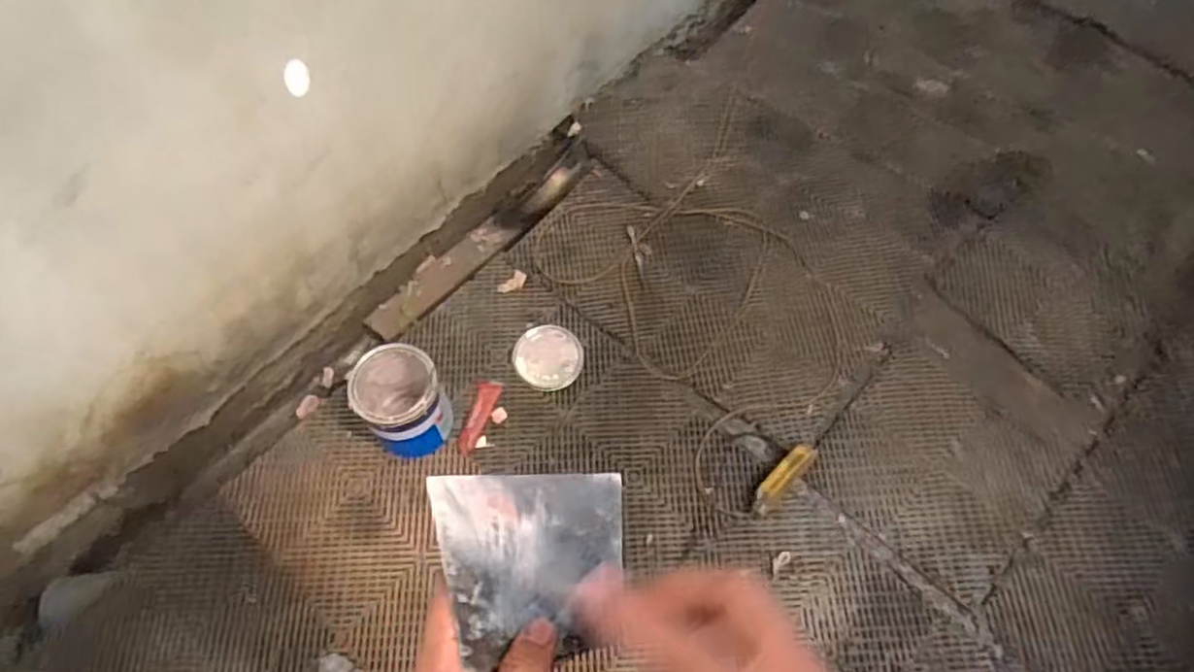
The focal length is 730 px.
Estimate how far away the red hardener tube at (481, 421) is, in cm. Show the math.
Edges: (494, 381), (462, 453)
Actual span ≈ 16.9 cm
Apparent span = √((494 - 462)² + (453 - 381)²) = 79 px
Distance = focal length × actual span / apparent span = 730 × 16.9 / 79 = 156.2 cm
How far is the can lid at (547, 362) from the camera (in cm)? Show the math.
Edges: (510, 358), (585, 358)
Actual span ≈ 16.8 cm
Apparent span = 585 - 510 = 75 px
Distance = focal length × actual span / apparent span = 730 × 16.8 / 75 = 163.5 cm
